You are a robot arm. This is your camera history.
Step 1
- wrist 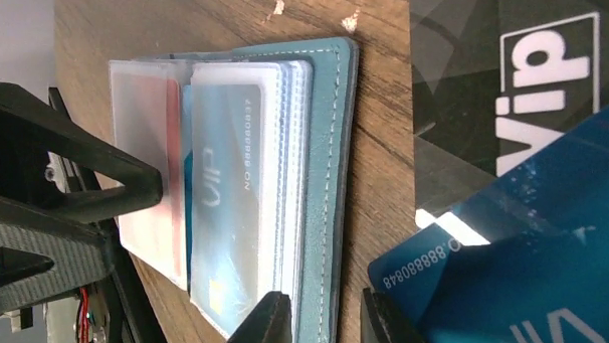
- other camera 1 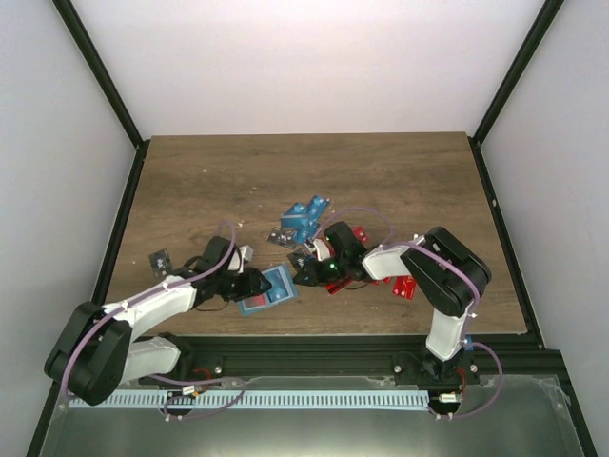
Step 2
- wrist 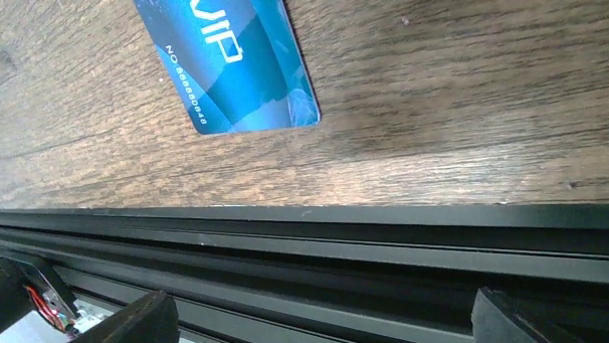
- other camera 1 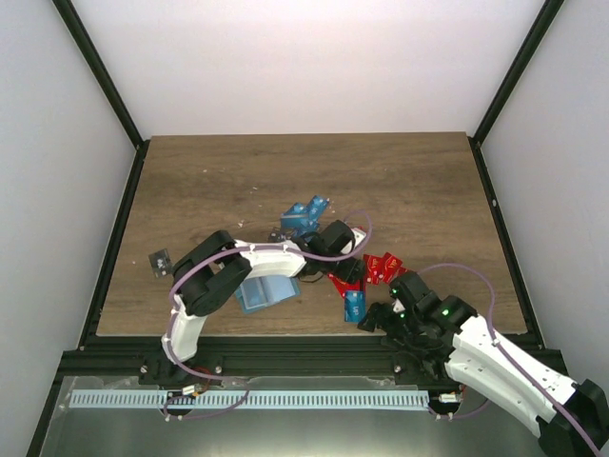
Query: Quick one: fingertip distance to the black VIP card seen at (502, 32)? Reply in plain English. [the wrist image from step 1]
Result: Something like 7.2 centimetres.
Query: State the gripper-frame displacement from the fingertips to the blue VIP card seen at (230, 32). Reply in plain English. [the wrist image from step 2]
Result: 2.6 centimetres left, 6.1 centimetres up and 4.0 centimetres forward, relative to the hand.
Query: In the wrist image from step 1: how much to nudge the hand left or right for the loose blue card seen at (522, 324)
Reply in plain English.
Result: Probably 3.5 centimetres right.
